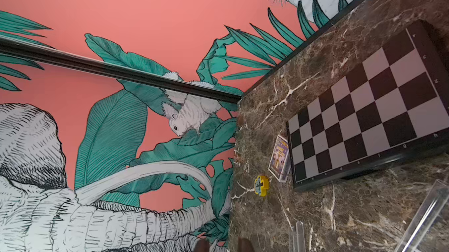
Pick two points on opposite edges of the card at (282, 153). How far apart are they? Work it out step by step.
Real span ≈ 9.2 cm
Endpoints: (276, 179), (287, 139)
Span in pixels = √((287 − 276)² + (179 − 139)²) = 41 px
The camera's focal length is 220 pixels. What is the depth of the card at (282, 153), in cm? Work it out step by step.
Distance = focal length × real span ÷ span in pixels = 220 × 9.2 ÷ 41 = 49.4 cm
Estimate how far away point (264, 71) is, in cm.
72.9
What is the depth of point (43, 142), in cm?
70.1
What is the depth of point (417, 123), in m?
0.25
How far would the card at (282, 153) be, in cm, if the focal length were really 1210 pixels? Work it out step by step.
Distance = focal length × real span ÷ span in pixels = 1210 × 9.2 ÷ 41 = 271.5 cm
